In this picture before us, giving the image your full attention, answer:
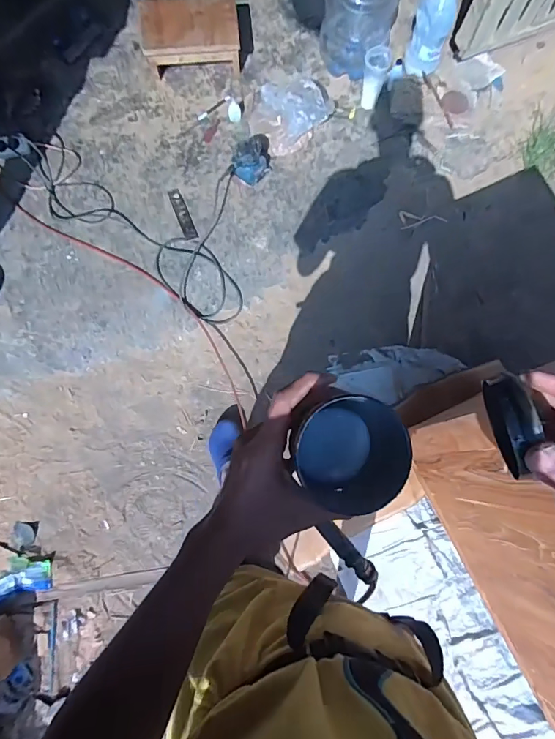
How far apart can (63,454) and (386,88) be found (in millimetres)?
1633

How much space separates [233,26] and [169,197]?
614 mm

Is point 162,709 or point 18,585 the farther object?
point 18,585

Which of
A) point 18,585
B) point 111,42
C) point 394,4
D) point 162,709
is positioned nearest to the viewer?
point 162,709

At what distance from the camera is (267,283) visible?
4.623 ft

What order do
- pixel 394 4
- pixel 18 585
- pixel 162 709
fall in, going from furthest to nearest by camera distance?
pixel 394 4 → pixel 18 585 → pixel 162 709

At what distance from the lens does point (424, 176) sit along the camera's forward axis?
4.906ft

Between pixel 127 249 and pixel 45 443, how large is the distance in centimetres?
65.2

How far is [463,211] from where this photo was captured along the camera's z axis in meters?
1.526

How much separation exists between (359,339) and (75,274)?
3.079ft

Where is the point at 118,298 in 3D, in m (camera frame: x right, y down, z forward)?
(-0.496, -0.222, 1.334)

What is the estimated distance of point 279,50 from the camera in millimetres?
1541

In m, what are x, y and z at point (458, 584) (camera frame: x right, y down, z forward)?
(0.535, 0.637, 1.264)

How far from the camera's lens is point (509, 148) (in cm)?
153.9

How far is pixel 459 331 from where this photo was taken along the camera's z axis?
1465 mm

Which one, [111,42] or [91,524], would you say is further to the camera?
[111,42]

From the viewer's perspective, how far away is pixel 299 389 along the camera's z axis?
0.339 meters

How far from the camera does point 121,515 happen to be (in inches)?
51.32

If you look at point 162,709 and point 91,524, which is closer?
point 162,709

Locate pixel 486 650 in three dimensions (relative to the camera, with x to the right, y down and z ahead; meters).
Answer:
(0.599, 0.804, 1.226)

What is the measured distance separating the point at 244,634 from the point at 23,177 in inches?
59.45

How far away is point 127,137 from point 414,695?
1641 millimetres

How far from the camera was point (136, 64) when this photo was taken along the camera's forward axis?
150.9 centimetres
